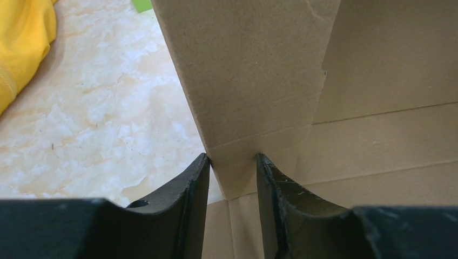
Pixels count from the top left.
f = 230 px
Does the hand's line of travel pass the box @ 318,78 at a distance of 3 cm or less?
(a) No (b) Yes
(a) No
